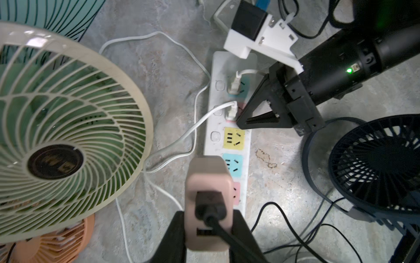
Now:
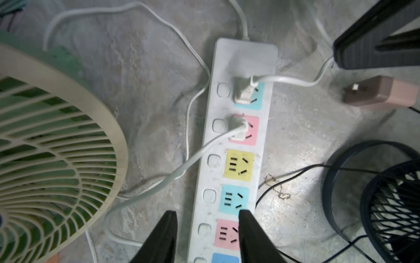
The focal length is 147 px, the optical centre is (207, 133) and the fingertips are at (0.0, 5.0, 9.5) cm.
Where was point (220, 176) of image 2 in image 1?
[220, 147]
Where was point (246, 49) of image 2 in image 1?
[234, 57]
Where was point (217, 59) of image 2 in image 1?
[214, 65]
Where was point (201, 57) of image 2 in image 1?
[203, 65]
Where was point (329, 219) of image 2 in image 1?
[309, 180]
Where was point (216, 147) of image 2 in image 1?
[216, 126]
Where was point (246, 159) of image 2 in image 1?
[239, 133]
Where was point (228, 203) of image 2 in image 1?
[227, 167]
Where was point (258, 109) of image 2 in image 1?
[245, 97]
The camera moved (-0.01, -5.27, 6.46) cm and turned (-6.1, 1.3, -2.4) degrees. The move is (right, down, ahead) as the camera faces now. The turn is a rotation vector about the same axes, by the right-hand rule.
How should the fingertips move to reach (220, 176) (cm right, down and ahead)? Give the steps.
Match in image 1: (220, 147)
Lens distortion: small
Without the rotation = (220, 147) rotated by (6.1, -1.3, 2.4) degrees = (216, 132)
Shift in y = 132 − 176 = -44 px
Pixels from centre = 132 − 133 = -1 px
Depth = (focal length × move down − pixels from centre × move ahead) / shift = (147 × (-5.27) − (-1) × 6.46) / (-44) = (-774.69 − (-6.46)) / (-44) = -768.23 / (-44) = 17.5 cm
Right of the camera ≈ 1.5 cm
Down from the camera ≈ 4.8 cm
From the fingertips = (right, down, depth) − fingertips = (1.5, 4.8, 17.5) − (0.0, 5.0, 9.5) = (1.5, -0.2, 8.0) cm
Between the fingers? no
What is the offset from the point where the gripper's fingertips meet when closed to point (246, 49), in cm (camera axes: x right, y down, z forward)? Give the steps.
Match in image 1: (234, 57)
Lens distortion: small, but non-square pixels can throw off triangulation
Estimated depth ≈ 17.5 cm
Right of the camera ≈ 4.6 cm
Down from the camera ≈ -9.3 cm
From the fingertips = (right, down, depth) − fingertips = (4.6, -9.3, 17.5) − (0.0, 5.0, 9.5) = (4.6, -14.3, 8.0) cm
Between the fingers? no
